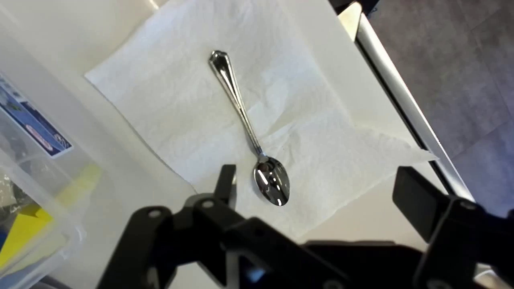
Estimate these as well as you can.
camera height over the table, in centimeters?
29.2

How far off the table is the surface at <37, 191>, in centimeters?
10.9

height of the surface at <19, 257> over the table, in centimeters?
4.4

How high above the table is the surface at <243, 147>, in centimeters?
0.0

